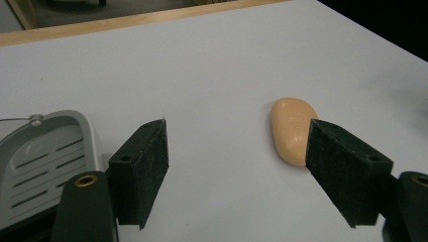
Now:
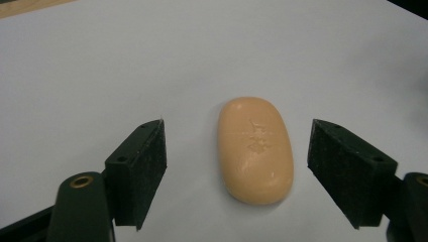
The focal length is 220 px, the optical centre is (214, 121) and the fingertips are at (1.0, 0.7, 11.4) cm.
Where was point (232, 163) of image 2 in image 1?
[282, 141]
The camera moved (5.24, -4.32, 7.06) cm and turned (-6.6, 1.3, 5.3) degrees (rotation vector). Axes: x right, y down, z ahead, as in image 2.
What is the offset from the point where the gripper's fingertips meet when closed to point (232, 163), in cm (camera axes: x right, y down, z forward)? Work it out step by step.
Same point in image 1: (282, 141)
Lens distortion: small
Without the rotation = (282, 141) rotated by (6.6, -1.3, -5.3) degrees = (277, 110)
Disparity in y = 110 − 163 = -53 px
Pixels from centre = 110 − 121 = -11 px
Depth = (focal length × move down − pixels from centre × move ahead) ÷ disparity = (220 × (-4.32) − (-11) × 7.06) ÷ (-53) = (-950.4 − (-77.66)) ÷ (-53) = -872.74 ÷ (-53) = 16.5 cm
Right of the camera = (x − centre x) × depth ÷ focal length = (232 − 214) × 16.5 ÷ 220 = 1.4 cm
Down from the camera = (y − centre y) × depth ÷ focal length = (163 − 121) × 16.5 ÷ 220 = 3.1 cm
Offset = (right, down, depth) − fingertips = (1.4, 3.1, 16.5) − (1.0, 0.7, 11.4) = (0.4, 2.4, 5.1) cm
Between the fingers? no
